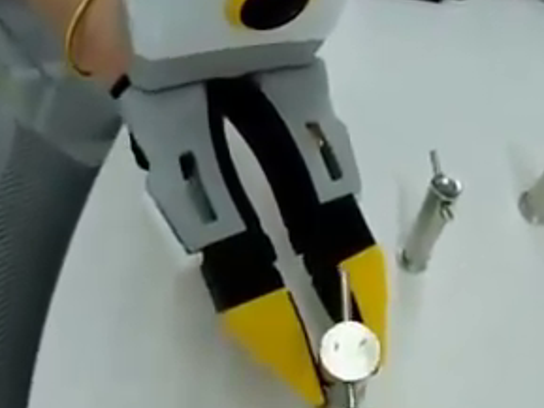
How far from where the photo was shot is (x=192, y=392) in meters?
0.168

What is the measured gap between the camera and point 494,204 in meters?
0.218

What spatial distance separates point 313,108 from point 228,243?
65 mm

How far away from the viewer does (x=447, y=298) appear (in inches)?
7.30

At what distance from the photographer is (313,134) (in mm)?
155

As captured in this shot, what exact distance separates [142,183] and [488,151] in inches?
9.13

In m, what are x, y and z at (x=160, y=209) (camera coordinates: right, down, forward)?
(-0.036, 0.001, 0.126)

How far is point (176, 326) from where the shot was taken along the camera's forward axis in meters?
0.188

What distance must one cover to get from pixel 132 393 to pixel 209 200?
109mm

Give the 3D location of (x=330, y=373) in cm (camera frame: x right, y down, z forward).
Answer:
(1.6, 5.0, 10.9)

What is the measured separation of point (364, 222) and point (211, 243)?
0.058 m

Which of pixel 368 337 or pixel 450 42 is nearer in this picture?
pixel 368 337

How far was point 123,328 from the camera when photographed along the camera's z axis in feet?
0.621

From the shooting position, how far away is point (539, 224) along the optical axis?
0.680 feet

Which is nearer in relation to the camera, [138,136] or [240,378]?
[138,136]

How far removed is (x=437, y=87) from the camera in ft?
0.944

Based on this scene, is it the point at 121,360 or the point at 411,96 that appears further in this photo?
the point at 411,96
